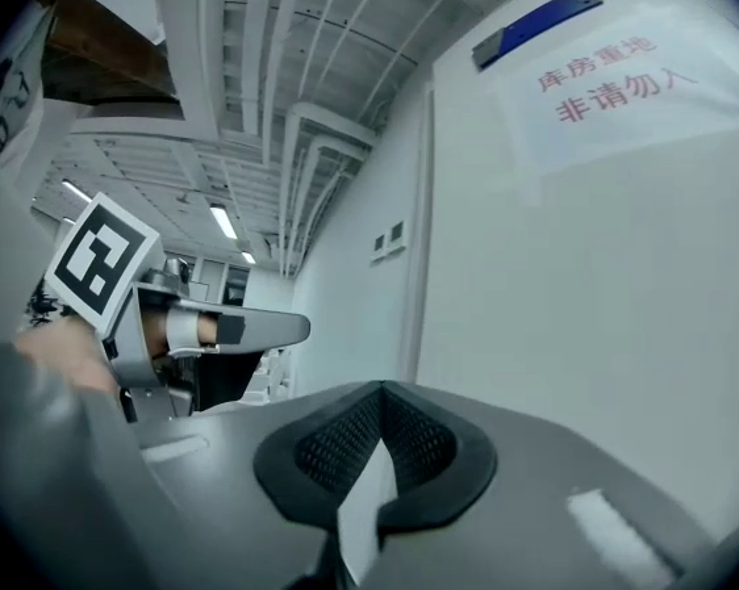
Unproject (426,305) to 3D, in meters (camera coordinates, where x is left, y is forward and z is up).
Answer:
(-0.083, 0.281, -0.016)

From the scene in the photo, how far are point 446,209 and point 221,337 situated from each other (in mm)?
309

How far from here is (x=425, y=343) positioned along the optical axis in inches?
10.67

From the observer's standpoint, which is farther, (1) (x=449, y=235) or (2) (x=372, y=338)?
(2) (x=372, y=338)

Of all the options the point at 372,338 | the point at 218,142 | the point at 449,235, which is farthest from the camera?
the point at 218,142

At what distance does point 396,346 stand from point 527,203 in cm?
38.1

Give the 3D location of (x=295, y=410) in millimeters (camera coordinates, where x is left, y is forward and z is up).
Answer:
(30, 72, -47)

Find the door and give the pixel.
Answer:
[616, 283]

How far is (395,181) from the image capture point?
613mm

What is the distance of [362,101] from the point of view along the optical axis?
856 mm

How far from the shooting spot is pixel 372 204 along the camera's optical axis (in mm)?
781

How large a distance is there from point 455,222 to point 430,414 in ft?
0.83

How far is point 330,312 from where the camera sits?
110.3 centimetres

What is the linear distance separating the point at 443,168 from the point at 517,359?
0.31 metres

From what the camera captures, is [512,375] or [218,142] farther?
[218,142]

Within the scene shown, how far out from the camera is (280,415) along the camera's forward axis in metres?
0.07

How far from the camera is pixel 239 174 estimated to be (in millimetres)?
1566

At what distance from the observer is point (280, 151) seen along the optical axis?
1223 mm
